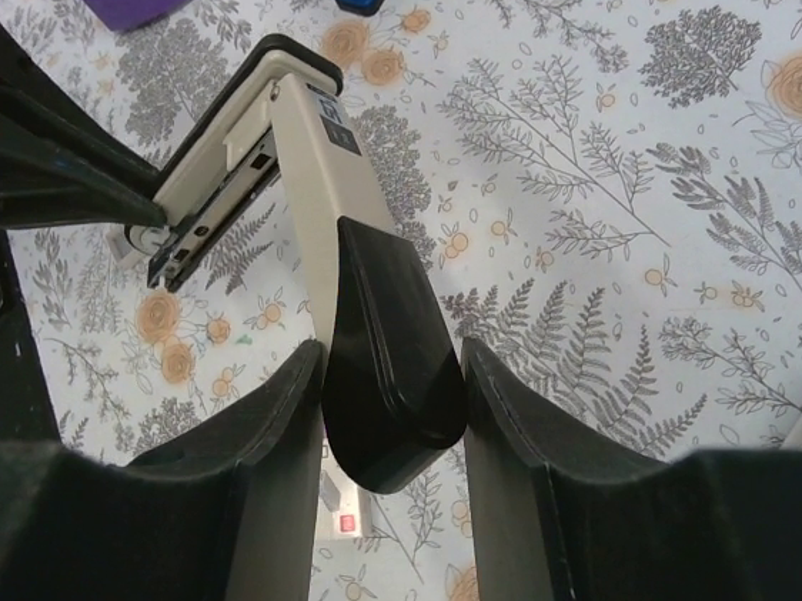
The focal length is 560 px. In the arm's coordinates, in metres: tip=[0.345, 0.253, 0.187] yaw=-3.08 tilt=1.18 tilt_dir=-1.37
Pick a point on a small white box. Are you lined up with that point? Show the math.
Small white box: pixel (343, 507)
Where the gripper would land if it went straight down: (397, 350)
Error right in the image ≈ -0.092 m
Error up in the image ≈ -0.057 m
Image right, in the arm's axes = (cos(yaw), sin(yaw)) = (cos(-3.08), sin(-3.08)) = (-0.998, -0.062)
Image up, in the arm's axes = (-sin(yaw), cos(yaw)) = (0.062, -0.998)
Move = error right × image right + error up × image up = -0.092 × (-0.998, -0.062) + (-0.057) × (0.062, -0.998) = (0.088, 0.063) m
Target = tip + move = (0.345, 0.253) + (0.088, 0.063) = (0.433, 0.316) m
Length of the move = √(0.088² + 0.063²) = 0.108 m
Lined up (within 0.02 m)? 0.108 ≥ 0.02, so no
